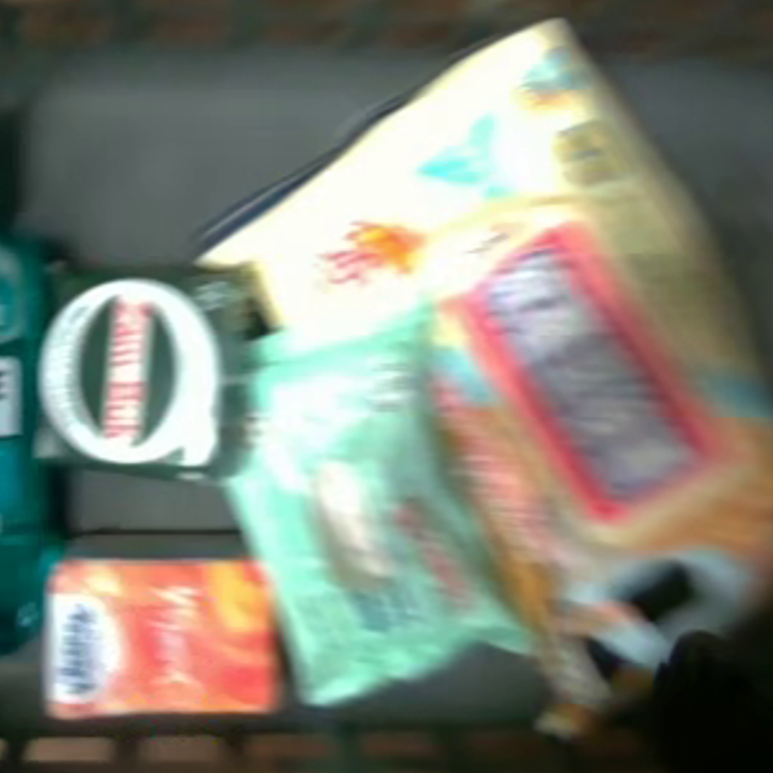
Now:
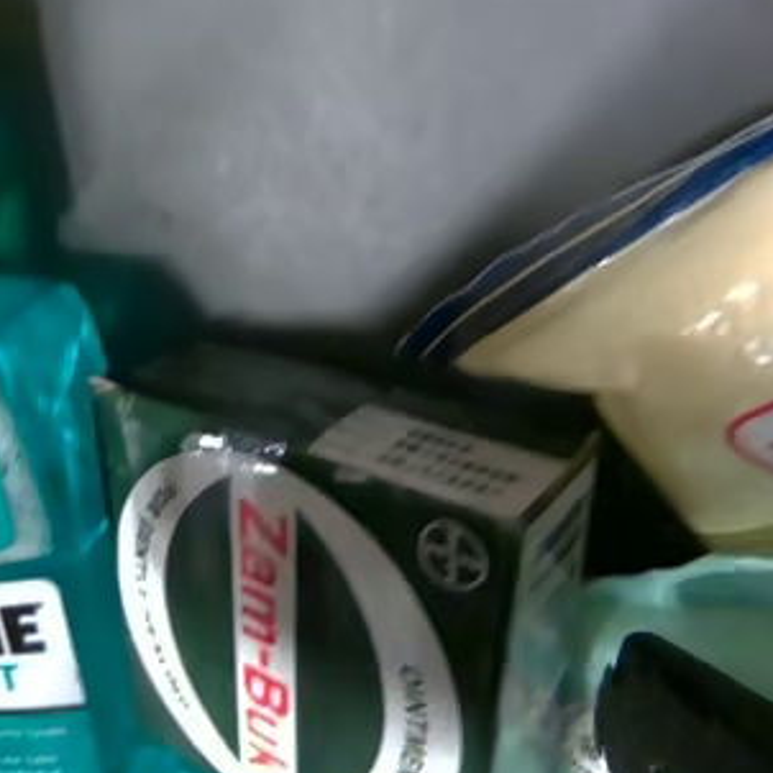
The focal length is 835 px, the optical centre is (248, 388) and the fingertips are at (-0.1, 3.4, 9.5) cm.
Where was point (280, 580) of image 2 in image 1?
[142, 330]
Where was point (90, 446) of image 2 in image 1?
[41, 297]
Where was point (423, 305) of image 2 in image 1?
[181, 252]
